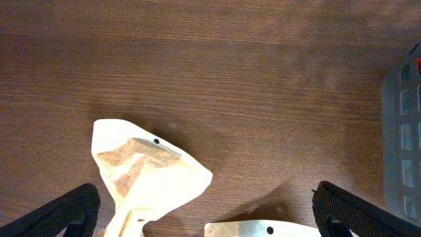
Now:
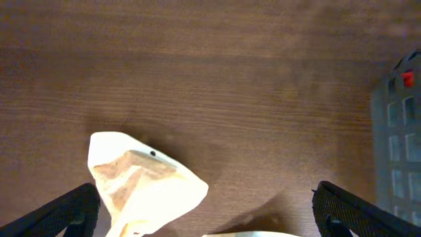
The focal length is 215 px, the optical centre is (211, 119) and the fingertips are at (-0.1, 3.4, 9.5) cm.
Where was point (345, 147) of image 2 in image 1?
[353, 136]
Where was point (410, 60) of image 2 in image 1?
out of view
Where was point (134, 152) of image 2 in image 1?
[137, 140]
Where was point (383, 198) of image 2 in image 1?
[391, 188]
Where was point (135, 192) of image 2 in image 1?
[139, 179]
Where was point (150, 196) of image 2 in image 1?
[154, 184]
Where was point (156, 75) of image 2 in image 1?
[160, 62]
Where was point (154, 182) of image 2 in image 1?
[157, 169]
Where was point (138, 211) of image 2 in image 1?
[142, 198]
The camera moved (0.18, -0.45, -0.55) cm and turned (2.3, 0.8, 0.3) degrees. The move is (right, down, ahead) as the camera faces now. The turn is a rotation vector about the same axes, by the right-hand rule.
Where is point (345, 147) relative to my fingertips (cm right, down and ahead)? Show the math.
In image 1: (353, 136)
Lens distortion: small
Corrected for the turn = (353, 136) rotated by (-2.3, -0.8, -0.3) degrees = (349, 144)
Disparity in x = 349 − 345 = 4 px, too small to triangulate
Estimated depth ≈ 27.3 cm
Right of the camera ≈ 17.3 cm
Down from the camera ≈ 3.6 cm
From the fingertips = (right, down, depth) − fingertips = (17.3, 3.6, 27.3) − (-0.1, 3.4, 9.5) = (17.4, 0.2, 17.8) cm
Between the fingers? no
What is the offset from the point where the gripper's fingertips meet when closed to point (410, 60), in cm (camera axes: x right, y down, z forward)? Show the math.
In image 1: out of view, so can't triangulate
Estimated depth ≈ 21.0 cm
Right of the camera ≈ 19.8 cm
Down from the camera ≈ -5.8 cm
From the fingertips = (right, down, depth) − fingertips = (19.8, -5.8, 21.0) − (-0.1, 3.4, 9.5) = (19.9, -9.2, 11.5) cm
Between the fingers? no
